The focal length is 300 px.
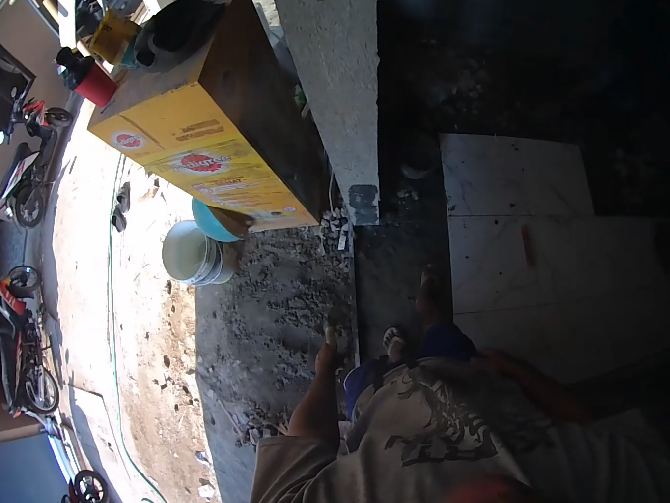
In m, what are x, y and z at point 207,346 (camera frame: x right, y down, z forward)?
(-0.805, 0.580, 1.695)

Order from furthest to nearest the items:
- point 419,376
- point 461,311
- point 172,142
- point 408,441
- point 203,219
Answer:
1. point 461,311
2. point 203,219
3. point 172,142
4. point 419,376
5. point 408,441

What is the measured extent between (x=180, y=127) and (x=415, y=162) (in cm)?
123.4

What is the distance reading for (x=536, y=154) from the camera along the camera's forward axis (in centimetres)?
141.2

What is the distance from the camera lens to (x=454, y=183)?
4.945 ft

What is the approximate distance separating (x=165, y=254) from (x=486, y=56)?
2.239 m

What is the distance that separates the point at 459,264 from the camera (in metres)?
1.448

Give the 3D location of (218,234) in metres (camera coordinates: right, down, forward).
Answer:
(-0.533, -0.075, 1.308)

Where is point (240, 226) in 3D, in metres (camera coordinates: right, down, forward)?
(-0.515, -0.128, 1.574)

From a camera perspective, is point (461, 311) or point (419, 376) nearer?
point (419, 376)

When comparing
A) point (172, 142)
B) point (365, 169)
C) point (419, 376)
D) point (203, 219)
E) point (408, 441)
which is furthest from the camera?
point (203, 219)

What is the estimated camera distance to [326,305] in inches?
60.12

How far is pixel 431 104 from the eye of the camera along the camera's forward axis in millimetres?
1534

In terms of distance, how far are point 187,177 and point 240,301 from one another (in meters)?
0.892

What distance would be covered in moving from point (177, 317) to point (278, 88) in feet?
5.412

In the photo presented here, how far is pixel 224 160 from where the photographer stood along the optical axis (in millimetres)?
831

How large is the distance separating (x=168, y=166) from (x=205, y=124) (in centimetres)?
29.4

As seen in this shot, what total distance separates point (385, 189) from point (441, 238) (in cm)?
39.0

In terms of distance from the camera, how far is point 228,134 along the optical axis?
0.686 metres

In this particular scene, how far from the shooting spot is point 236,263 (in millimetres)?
1698

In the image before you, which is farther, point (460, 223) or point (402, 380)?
point (460, 223)

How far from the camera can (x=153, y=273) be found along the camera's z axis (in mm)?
1971

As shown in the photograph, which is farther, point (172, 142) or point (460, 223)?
point (460, 223)
